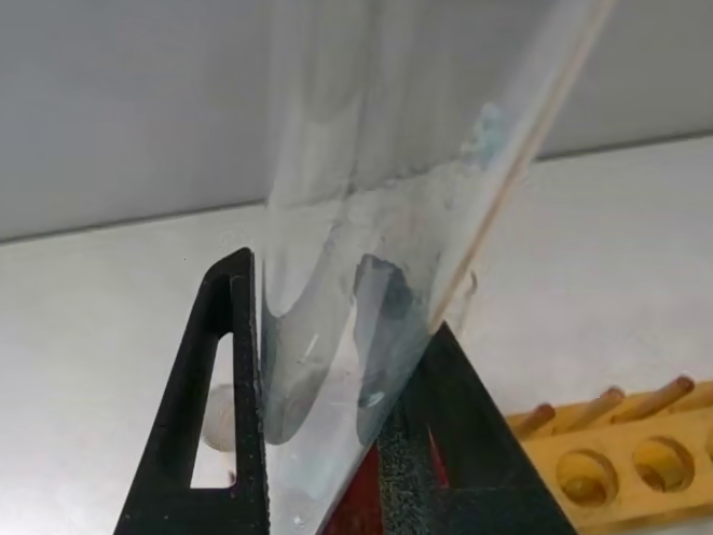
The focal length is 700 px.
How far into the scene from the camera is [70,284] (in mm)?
390

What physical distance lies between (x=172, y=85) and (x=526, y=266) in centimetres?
22.3

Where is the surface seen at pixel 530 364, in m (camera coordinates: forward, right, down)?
(0.390, 0.091, 0.052)

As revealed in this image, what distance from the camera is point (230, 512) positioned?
0.076 meters

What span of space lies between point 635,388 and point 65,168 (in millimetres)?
326

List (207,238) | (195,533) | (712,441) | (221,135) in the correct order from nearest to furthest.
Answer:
(195,533) < (712,441) < (221,135) < (207,238)

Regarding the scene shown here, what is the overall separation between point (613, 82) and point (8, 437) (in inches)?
14.99

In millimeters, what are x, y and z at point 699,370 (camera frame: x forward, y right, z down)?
(398, 179, 55)

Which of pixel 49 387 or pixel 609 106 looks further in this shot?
pixel 609 106

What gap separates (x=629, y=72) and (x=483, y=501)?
0.375 meters

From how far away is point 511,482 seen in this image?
8.4 centimetres

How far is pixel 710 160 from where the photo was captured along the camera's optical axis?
0.468 metres

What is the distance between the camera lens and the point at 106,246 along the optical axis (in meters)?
0.404

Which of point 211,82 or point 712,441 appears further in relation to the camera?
point 211,82

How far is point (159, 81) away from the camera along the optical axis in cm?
32.6

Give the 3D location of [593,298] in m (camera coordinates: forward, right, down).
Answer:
(0.413, 0.130, 0.018)

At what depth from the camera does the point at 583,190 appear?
1.473 feet

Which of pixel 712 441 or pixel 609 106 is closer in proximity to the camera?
pixel 712 441

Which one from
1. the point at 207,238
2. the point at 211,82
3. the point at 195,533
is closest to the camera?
the point at 195,533

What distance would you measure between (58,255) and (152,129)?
0.352 feet

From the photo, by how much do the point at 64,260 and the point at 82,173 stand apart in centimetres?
6.1

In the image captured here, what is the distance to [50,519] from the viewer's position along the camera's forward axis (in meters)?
0.325

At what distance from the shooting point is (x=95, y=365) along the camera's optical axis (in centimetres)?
36.7
